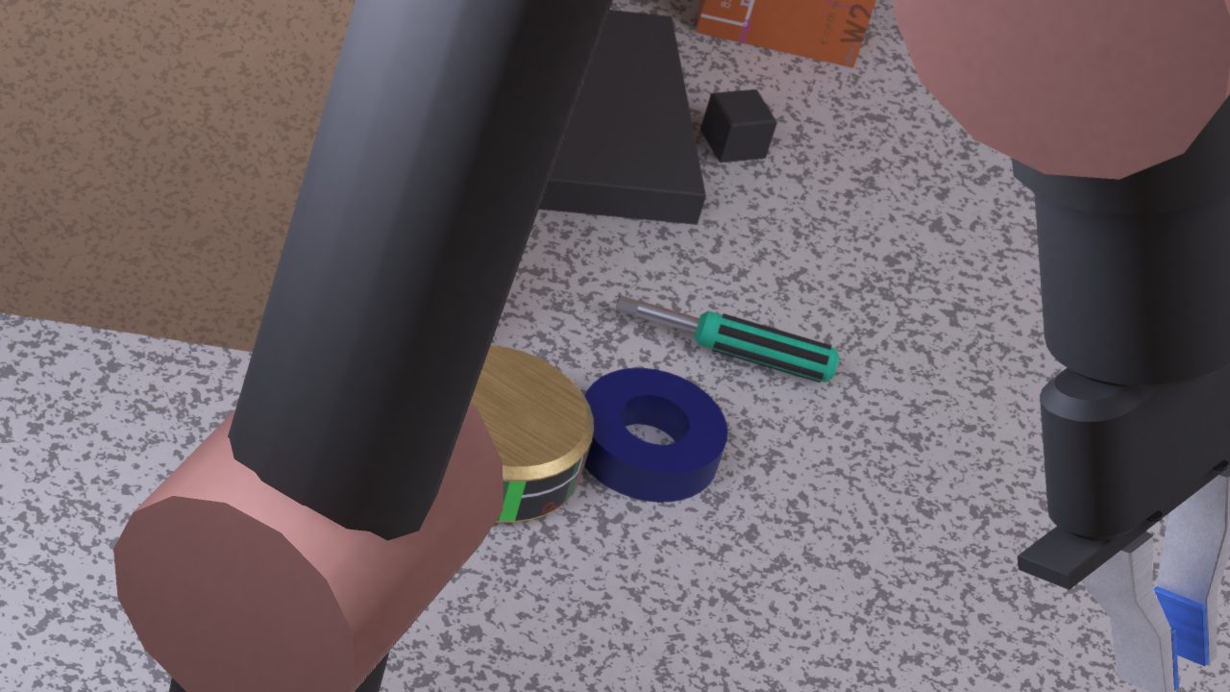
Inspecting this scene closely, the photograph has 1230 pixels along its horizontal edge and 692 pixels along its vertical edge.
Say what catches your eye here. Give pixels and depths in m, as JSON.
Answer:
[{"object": "block", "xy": [738, 125], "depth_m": 1.825}, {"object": "screwdriver", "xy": [746, 340], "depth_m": 1.722}]

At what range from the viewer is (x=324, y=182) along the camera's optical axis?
1.18 meters

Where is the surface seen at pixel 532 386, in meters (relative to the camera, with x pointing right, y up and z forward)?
(-0.037, -0.018, 1.636)

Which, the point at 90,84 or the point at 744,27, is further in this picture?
the point at 744,27

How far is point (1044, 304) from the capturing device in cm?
109.4

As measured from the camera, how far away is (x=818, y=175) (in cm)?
185.1

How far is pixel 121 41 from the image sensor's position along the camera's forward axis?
1544mm

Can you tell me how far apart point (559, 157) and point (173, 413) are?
10.34 inches

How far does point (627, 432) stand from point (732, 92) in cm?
25.9

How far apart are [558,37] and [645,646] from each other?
51.6 cm

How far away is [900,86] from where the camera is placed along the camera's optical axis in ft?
6.30

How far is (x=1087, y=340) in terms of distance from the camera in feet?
3.54

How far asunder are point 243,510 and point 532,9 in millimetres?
236

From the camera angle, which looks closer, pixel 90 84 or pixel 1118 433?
pixel 1118 433

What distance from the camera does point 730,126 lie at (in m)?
1.82

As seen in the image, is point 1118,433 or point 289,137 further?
point 289,137

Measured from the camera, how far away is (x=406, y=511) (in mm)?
1271

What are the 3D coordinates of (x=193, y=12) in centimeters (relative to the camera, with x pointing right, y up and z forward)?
(-17.7, 14.0, 153.4)
